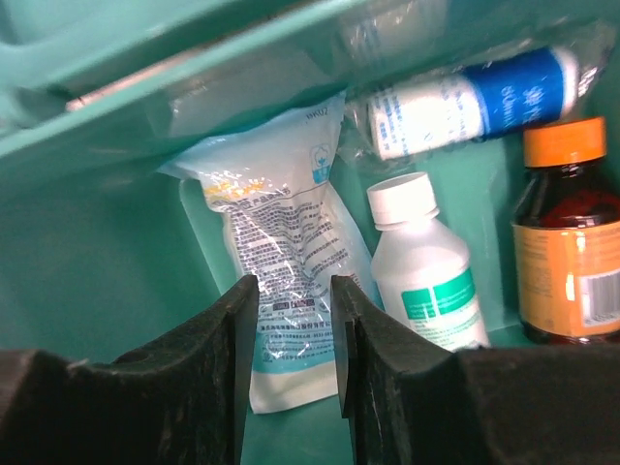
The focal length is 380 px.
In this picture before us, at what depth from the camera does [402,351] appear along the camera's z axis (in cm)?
7.4

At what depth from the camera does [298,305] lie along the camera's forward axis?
19.2 cm

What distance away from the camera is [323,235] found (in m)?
0.185

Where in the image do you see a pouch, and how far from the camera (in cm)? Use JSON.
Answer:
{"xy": [291, 223], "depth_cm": 17.5}

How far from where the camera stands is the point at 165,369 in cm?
6.0

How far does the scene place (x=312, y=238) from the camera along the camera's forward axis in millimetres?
183

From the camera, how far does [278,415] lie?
20.4 cm

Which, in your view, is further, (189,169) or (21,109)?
(189,169)

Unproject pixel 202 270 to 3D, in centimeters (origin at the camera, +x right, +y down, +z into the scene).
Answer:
(-6.1, 2.1, 21.5)

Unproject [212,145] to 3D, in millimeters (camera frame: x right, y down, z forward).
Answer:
(-42, -37, 161)

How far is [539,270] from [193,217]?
0.570 feet

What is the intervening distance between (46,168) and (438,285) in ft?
0.472

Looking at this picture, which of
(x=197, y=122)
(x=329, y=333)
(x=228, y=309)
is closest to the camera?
(x=228, y=309)

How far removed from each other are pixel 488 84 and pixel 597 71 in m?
0.040

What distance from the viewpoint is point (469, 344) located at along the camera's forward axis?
6.53 inches

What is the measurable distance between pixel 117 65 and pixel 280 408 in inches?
7.16

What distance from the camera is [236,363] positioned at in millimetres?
97
